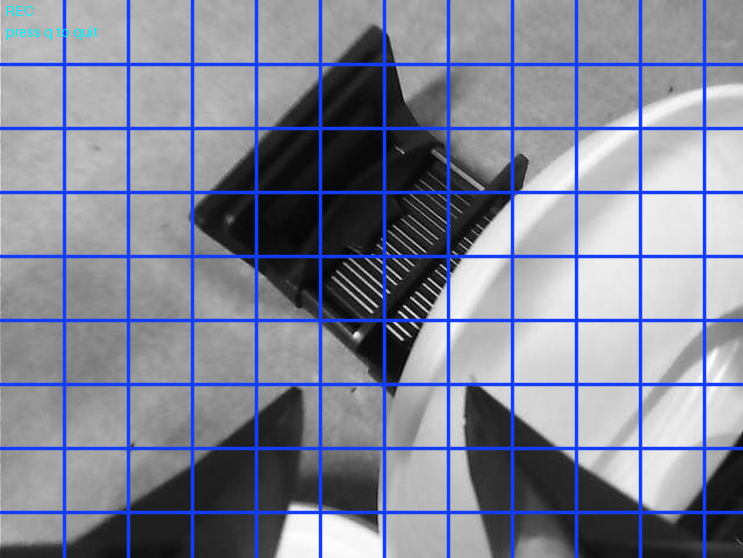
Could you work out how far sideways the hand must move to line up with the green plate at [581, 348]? 67 millimeters right
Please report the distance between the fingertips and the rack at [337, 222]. about 157 millimeters
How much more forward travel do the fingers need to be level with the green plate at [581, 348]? about 53 millimeters
